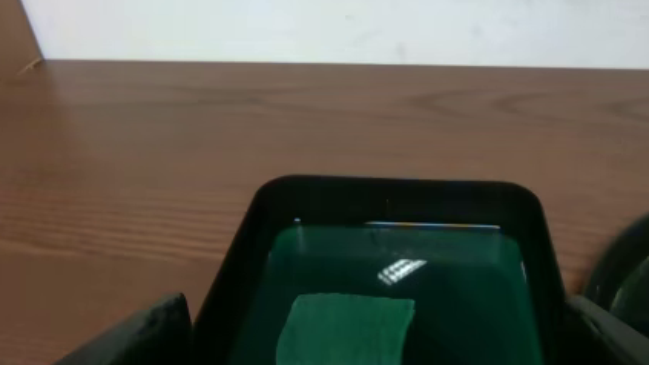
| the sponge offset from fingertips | left by 12 millimeters; down by 125 millimeters; forward by 102 millimeters |
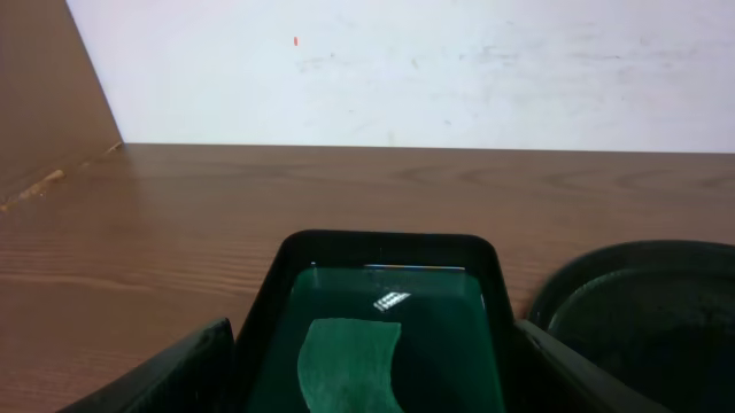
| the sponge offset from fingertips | left by 12 millimeters; down by 124 millimeters; forward by 102 millimeters |
